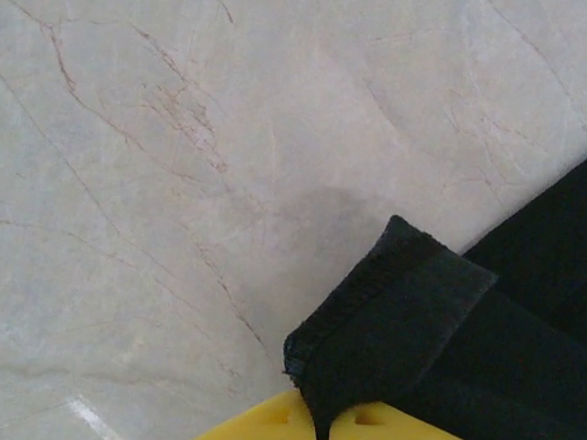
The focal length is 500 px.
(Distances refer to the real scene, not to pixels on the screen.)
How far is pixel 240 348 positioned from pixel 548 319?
0.103 metres

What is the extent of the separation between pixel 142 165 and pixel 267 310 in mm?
64

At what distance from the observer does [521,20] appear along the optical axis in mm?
163

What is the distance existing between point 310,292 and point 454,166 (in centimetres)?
6.4

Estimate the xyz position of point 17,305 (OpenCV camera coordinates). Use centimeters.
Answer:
(-9.3, 2.9, 17.0)

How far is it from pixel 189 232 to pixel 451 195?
0.088 meters

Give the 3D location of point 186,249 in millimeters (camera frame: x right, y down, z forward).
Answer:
(-36, 10, 168)

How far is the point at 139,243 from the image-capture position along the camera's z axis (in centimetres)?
16.9

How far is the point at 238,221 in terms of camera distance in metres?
0.167

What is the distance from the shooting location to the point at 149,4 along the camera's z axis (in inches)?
6.63

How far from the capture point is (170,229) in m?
0.168

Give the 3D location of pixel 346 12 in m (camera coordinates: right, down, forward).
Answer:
(0.018, -0.069, 0.166)

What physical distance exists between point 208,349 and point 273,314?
2.5 centimetres

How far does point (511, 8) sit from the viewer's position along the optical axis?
16.3cm

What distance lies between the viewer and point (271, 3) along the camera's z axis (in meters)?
0.167

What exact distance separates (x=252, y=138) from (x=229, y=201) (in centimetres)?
2.2

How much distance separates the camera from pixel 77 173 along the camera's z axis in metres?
0.169

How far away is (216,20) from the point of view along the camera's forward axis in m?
0.168
